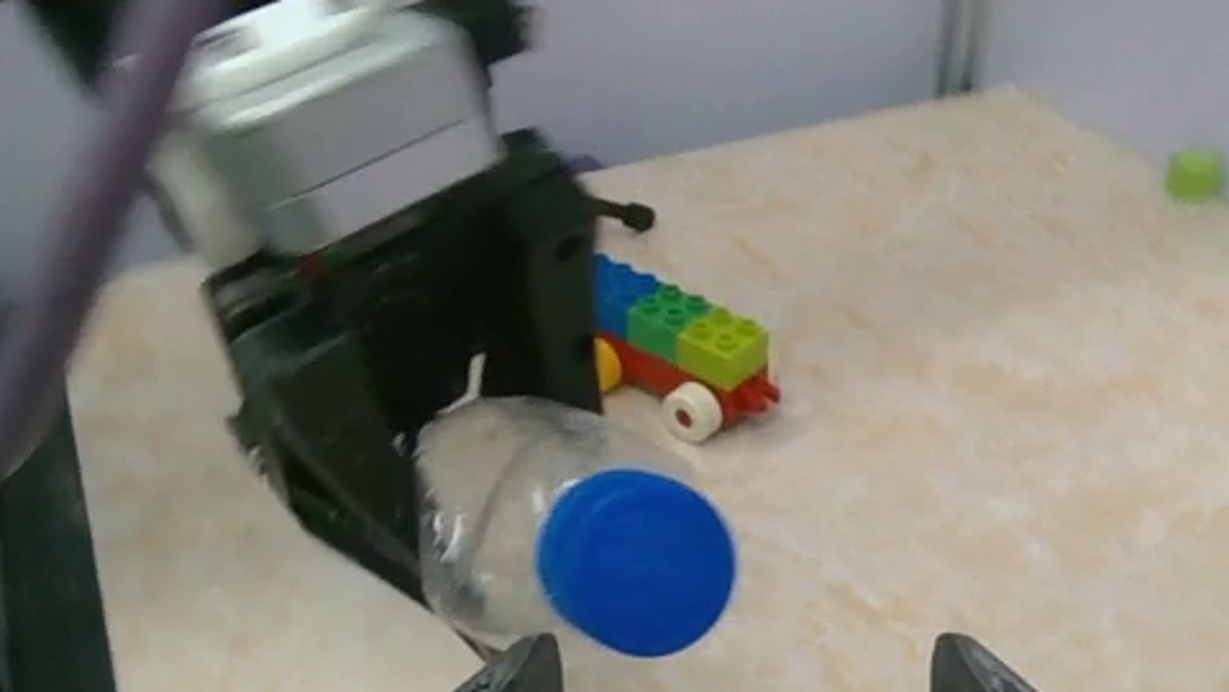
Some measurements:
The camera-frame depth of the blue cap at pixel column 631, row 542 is 17.9 centimetres.
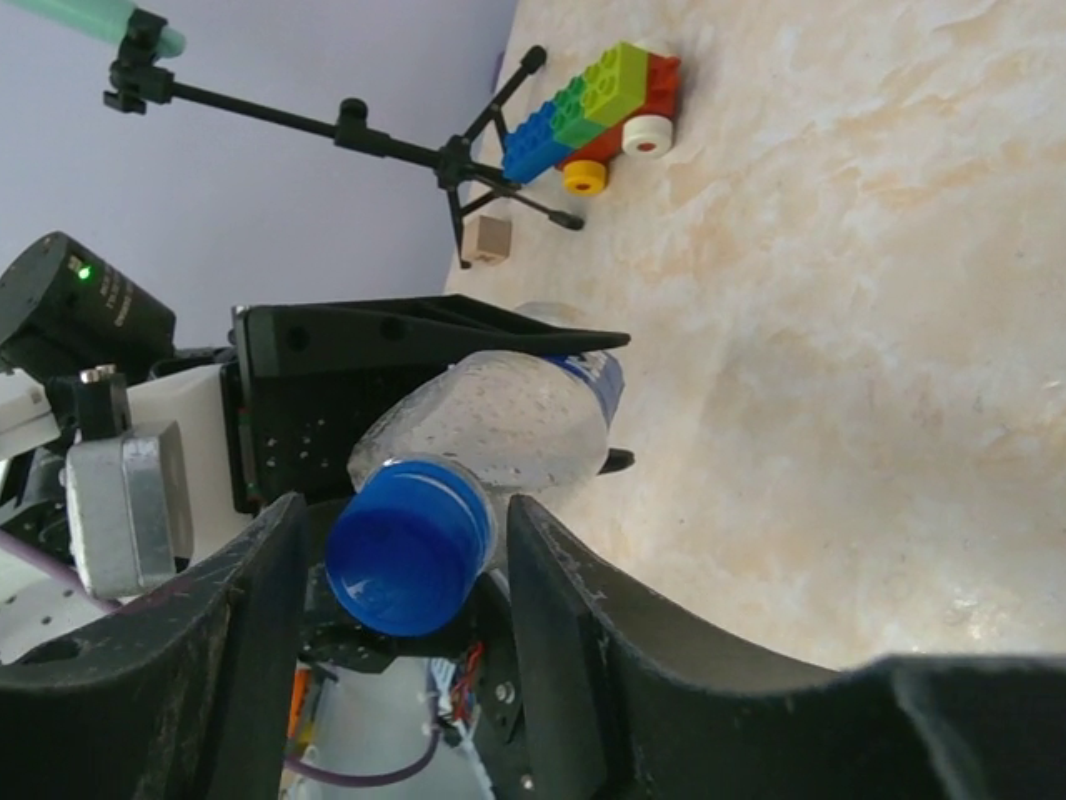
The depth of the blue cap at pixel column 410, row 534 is 13.7 centimetres.
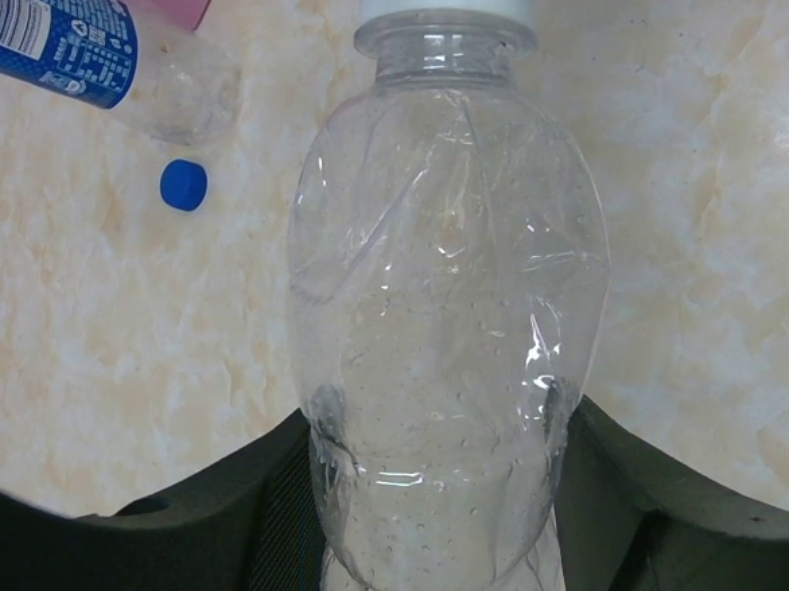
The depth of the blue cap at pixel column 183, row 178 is 35.0 centimetres.
